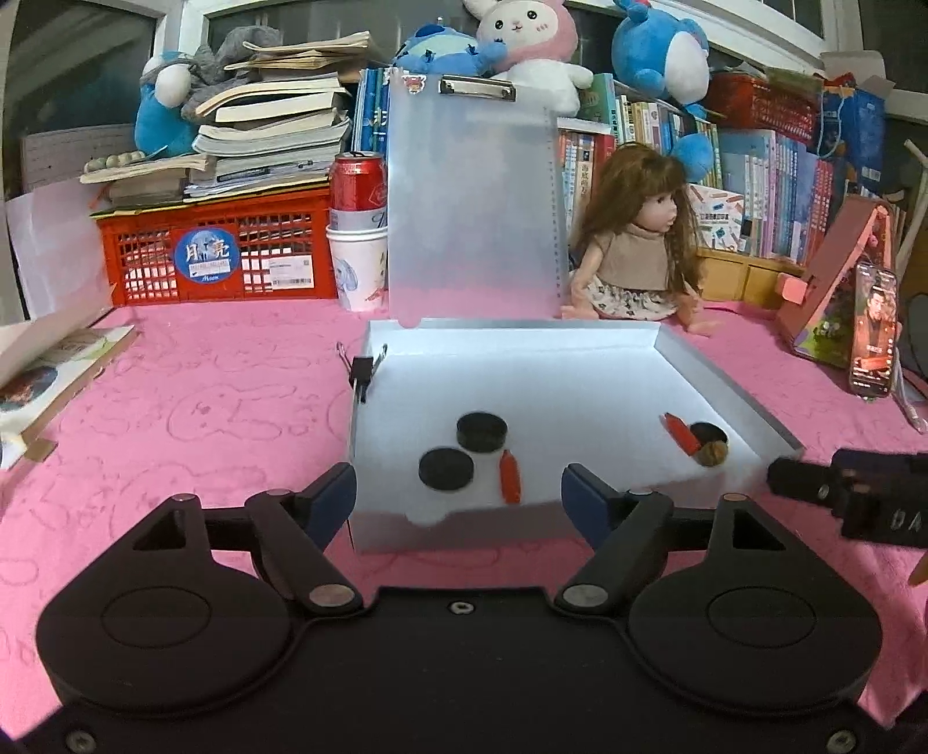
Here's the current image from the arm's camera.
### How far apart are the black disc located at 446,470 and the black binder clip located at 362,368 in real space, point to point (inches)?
3.9 in

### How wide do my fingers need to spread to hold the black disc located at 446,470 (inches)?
1.3 in

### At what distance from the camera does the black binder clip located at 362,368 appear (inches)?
12.0 in

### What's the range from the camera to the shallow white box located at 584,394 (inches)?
13.7 in

